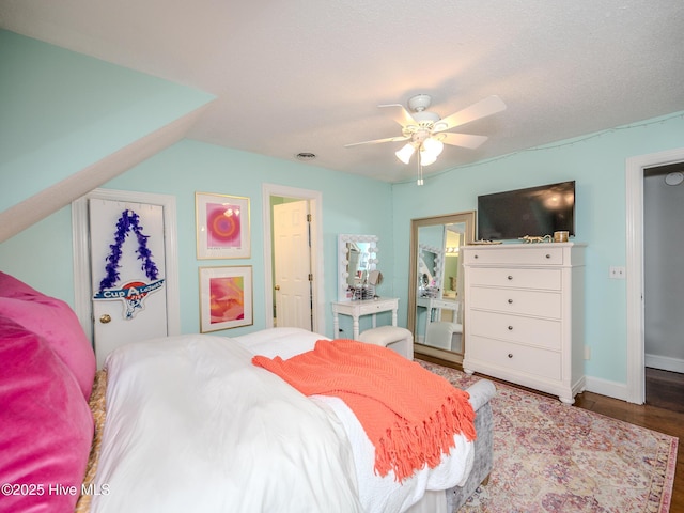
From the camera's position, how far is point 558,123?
8.30ft

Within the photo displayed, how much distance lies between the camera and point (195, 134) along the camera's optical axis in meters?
2.65

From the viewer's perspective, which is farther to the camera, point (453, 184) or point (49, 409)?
point (453, 184)

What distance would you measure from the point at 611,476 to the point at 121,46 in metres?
3.58

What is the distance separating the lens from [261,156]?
10.6ft

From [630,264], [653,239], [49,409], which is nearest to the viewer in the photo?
[49,409]

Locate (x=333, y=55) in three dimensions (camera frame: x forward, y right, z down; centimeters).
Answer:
(162, -4, -108)

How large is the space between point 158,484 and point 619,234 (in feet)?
11.8

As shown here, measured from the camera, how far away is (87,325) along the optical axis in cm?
229

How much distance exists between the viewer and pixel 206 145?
2881mm

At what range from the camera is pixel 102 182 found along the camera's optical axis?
86.7 inches

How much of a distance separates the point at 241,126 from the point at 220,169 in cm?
62

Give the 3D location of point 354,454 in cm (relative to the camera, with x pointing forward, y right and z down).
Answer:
(110, 4, 72)

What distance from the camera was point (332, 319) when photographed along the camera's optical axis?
12.7 ft

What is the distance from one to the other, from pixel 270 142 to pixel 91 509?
2737mm

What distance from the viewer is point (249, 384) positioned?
125 cm

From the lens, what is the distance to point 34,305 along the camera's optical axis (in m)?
1.13

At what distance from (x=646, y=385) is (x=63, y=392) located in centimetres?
443

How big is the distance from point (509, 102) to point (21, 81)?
2.80 m

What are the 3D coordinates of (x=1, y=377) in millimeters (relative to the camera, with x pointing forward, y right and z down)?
(640, -724, 258)

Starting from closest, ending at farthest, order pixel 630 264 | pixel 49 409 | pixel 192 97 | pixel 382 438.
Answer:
pixel 49 409
pixel 382 438
pixel 192 97
pixel 630 264
